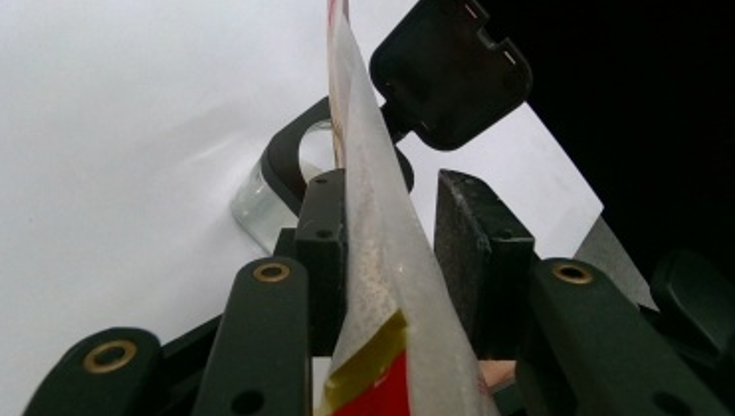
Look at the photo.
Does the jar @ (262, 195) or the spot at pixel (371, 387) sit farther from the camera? the jar @ (262, 195)
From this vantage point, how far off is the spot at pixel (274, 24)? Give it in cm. 34.4 cm
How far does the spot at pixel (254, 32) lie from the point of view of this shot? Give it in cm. 33.1 cm
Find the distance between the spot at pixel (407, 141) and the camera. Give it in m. 0.377 m
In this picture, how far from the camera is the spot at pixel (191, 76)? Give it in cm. 29.3 cm
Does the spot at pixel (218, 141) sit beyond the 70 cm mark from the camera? no
